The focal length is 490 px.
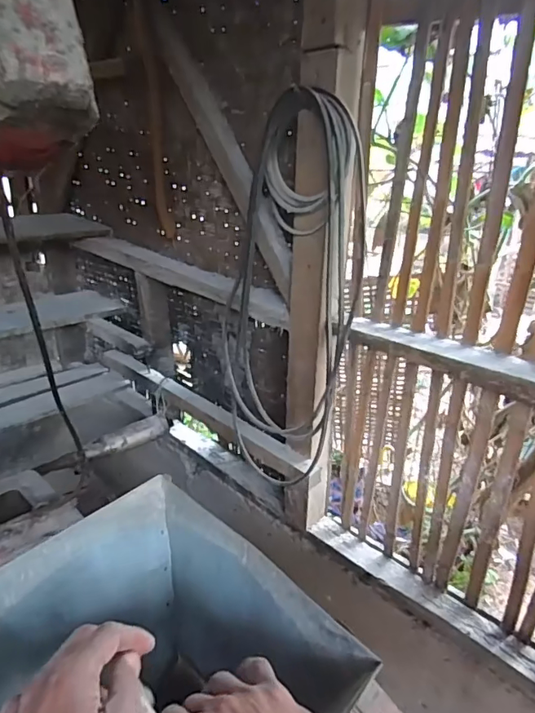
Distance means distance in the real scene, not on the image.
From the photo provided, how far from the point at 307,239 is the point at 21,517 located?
0.86 meters

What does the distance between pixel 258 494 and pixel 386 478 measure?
0.42 metres

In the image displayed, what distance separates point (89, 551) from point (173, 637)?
0.497ft

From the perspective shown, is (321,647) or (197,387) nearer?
(321,647)

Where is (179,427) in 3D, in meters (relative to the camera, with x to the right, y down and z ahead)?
(-0.311, 0.253, 1.723)

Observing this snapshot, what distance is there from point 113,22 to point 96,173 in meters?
0.47

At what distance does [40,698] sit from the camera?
28.3cm

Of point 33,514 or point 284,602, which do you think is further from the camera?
point 33,514

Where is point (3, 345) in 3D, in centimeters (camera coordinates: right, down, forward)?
(-104.3, -4.4, 192.2)

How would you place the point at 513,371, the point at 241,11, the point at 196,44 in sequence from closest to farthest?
the point at 513,371
the point at 241,11
the point at 196,44

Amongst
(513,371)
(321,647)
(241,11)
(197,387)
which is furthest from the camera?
(197,387)

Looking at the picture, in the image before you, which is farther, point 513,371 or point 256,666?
point 513,371

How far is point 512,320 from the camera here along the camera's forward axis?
0.87 m

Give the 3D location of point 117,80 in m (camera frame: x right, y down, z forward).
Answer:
(-0.403, -0.740, 1.303)

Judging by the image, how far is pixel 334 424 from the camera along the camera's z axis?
1.24 meters

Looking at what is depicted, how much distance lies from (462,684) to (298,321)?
0.90 m

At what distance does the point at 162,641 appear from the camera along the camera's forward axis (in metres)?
0.52

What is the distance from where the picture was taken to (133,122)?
4.457ft

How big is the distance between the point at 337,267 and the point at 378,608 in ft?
2.83

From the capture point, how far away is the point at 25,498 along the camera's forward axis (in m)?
1.13

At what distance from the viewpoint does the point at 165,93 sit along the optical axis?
1.21 metres

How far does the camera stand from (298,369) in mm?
1170

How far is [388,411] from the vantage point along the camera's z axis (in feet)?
3.74
